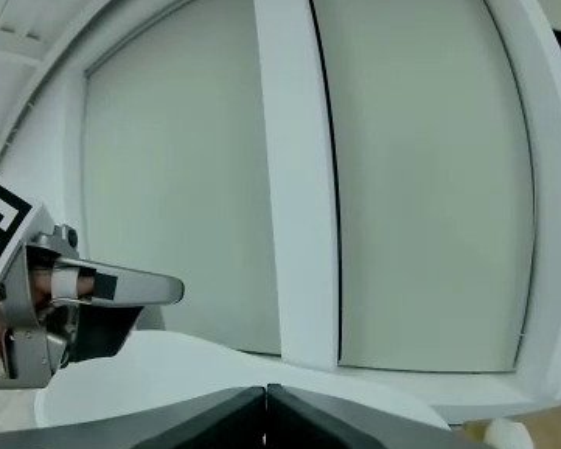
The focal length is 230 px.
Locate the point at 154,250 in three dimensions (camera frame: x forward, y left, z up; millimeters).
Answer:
(1203, 701, -130)

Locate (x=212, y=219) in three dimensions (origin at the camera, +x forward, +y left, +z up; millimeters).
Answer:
(1077, 318, 27)

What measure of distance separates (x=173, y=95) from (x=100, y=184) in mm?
798

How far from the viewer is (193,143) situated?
1107 millimetres

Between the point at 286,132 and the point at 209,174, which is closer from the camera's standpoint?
the point at 286,132

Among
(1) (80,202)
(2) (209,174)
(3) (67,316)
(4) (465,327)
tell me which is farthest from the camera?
(1) (80,202)

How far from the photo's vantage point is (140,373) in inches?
28.15

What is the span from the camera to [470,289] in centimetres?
72.4

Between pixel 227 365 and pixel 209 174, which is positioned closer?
pixel 227 365

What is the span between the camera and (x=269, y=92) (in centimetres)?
82.1

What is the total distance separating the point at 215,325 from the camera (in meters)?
1.084

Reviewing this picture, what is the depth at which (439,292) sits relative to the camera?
765 millimetres

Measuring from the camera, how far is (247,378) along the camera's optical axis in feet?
2.484

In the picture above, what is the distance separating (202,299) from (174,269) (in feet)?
0.744

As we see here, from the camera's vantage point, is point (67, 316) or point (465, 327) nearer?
point (67, 316)

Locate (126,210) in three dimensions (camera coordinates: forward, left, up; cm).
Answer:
(127.9, 92.6, 11.4)

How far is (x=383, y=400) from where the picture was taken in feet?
1.920

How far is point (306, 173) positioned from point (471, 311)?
2.621ft

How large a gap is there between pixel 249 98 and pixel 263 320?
3.279 ft

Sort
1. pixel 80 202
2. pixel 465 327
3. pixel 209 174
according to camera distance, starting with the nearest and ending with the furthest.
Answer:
1. pixel 465 327
2. pixel 209 174
3. pixel 80 202

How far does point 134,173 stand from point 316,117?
1.077m

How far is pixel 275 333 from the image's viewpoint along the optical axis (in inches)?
38.67

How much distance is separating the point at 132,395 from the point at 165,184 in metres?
1.000
